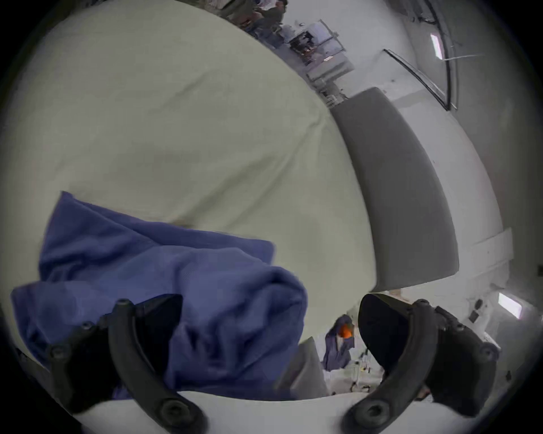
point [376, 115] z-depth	33.2 inches.
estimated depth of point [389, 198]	29.4 inches.
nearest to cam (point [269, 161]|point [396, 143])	Point [269, 161].
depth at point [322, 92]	198.1 inches.
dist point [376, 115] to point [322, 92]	242.4 inches.
